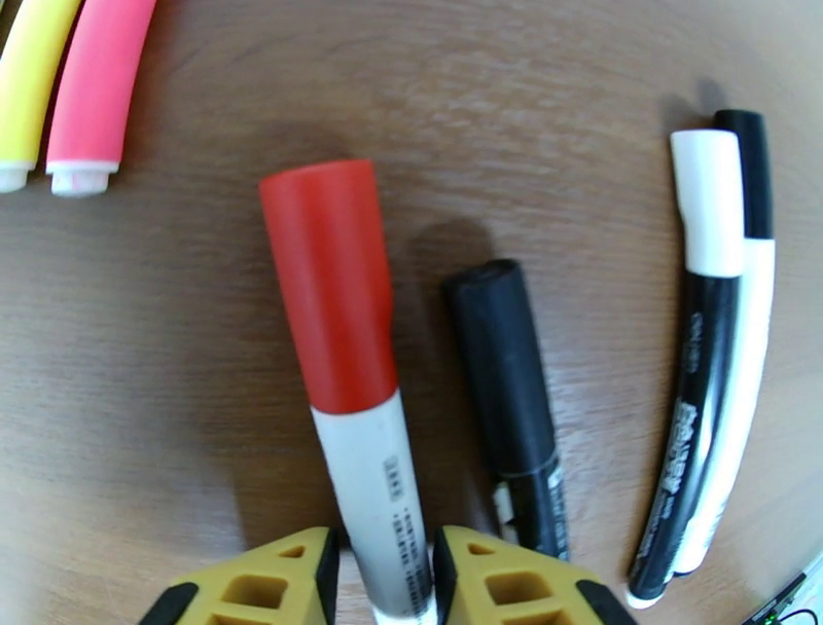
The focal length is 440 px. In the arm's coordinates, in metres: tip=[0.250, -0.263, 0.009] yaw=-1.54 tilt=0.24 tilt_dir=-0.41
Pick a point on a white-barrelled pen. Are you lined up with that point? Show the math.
White-barrelled pen: at (751, 308)
Spot straight below the gripper: (402, 538)
Offset right in the picture ≈ 0.083 m
Offset up in the picture ≈ 0.055 m
Picture right, in the arm's axes = (cos(yaw), sin(yaw)) = (cos(-1.54), sin(-1.54)) = (0.031, -1.000)
Picture up, in the arm's axes = (-sin(yaw), cos(yaw)) = (1.000, 0.031)
Move = offset right × picture right + offset up × picture up = 0.083 × (0.031, -1.000) + 0.055 × (1.000, 0.031) = (0.058, -0.081) m
Target = tip + move = (0.250, -0.263) + (0.058, -0.081) = (0.308, -0.344) m
Length of the move = √(0.058² + (-0.081)²) = 0.100 m
Lined up (within 0.02 m)? 0.100 ≥ 0.02, so no
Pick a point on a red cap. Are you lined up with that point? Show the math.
Red cap: at (329, 283)
Spot straight below the gripper: (402, 538)
Offset right in the picture ≈ -0.013 m
Offset up in the picture ≈ 0.060 m
Picture right, in the arm's axes = (cos(yaw), sin(yaw)) = (cos(-1.54), sin(-1.54)) = (0.031, -1.000)
Picture up, in the arm's axes = (-sin(yaw), cos(yaw)) = (1.000, 0.031)
Move = offset right × picture right + offset up × picture up = -0.013 × (0.031, -1.000) + 0.060 × (1.000, 0.031) = (0.060, 0.015) m
Target = tip + move = (0.250, -0.263) + (0.060, 0.015) = (0.310, -0.248) m
Length of the move = √(0.060² + 0.015²) = 0.062 m
Lined up (within 0.02 m)? 0.062 ≥ 0.02, so no
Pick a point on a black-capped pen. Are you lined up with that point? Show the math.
Black-capped pen: at (509, 402)
Spot straight below the gripper: (402, 538)
Offset right in the picture ≈ 0.017 m
Offset up in the picture ≈ 0.039 m
Picture right, in the arm's axes = (cos(yaw), sin(yaw)) = (cos(-1.54), sin(-1.54)) = (0.031, -1.000)
Picture up, in the arm's axes = (-sin(yaw), cos(yaw)) = (1.000, 0.031)
Move = offset right × picture right + offset up × picture up = 0.017 × (0.031, -1.000) + 0.039 × (1.000, 0.031) = (0.040, -0.016) m
Target = tip + move = (0.250, -0.263) + (0.040, -0.016) = (0.290, -0.279) m
Length of the move = √(0.040² + (-0.016)²) = 0.043 m
Lined up (within 0.02 m)? 0.043 ≥ 0.02, so no
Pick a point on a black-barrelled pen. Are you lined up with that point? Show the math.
Black-barrelled pen: at (694, 392)
Spot straight below the gripper: (402, 538)
Offset right in the picture ≈ 0.068 m
Offset up in the picture ≈ 0.035 m
Picture right, in the arm's axes = (cos(yaw), sin(yaw)) = (cos(-1.54), sin(-1.54)) = (0.031, -1.000)
Picture up, in the arm's axes = (-sin(yaw), cos(yaw)) = (1.000, 0.031)
Move = offset right × picture right + offset up × picture up = 0.068 × (0.031, -1.000) + 0.035 × (1.000, 0.031) = (0.037, -0.067) m
Target = tip + move = (0.250, -0.263) + (0.037, -0.067) = (0.287, -0.330) m
Length of the move = √(0.037² + (-0.067)²) = 0.077 m
Lined up (within 0.02 m)? 0.077 ≥ 0.02, so no
